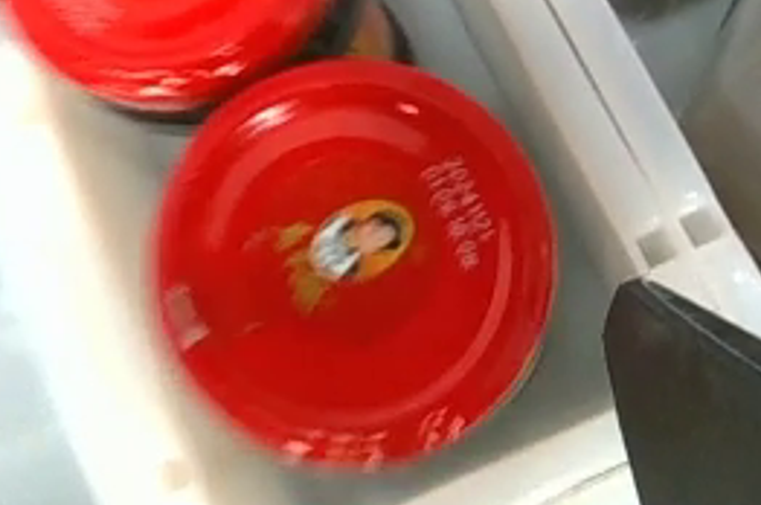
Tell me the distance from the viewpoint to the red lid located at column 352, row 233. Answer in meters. 0.180 m
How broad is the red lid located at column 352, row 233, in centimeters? 6.4 cm
